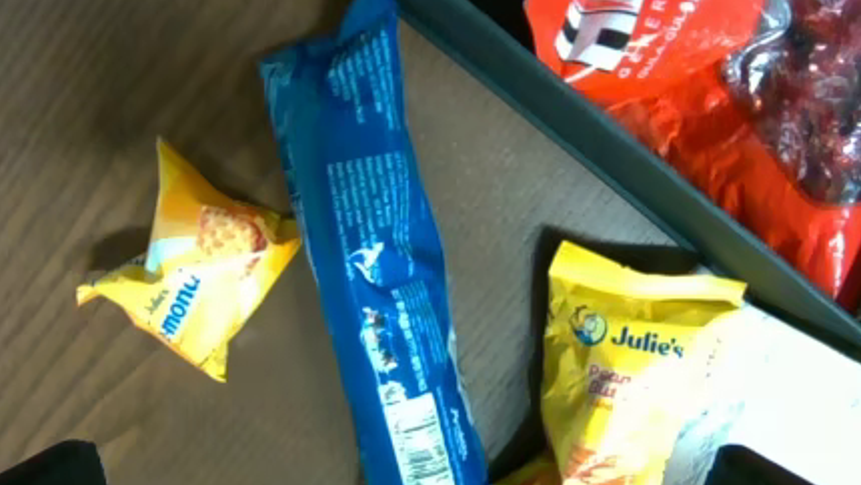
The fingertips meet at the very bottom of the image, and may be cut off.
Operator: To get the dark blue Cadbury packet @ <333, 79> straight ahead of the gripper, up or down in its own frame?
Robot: up
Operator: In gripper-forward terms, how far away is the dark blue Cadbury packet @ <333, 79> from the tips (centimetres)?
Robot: 14.3 centimetres
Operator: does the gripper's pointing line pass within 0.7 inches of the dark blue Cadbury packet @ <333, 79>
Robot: no
